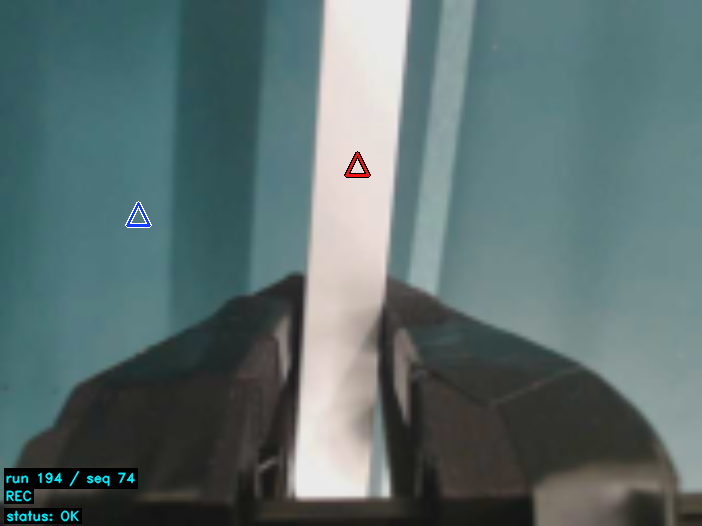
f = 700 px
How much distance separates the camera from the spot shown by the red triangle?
~12.2 cm.

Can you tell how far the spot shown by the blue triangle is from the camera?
~26.2 cm.

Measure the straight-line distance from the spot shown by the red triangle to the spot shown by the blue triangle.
~16.1 cm.

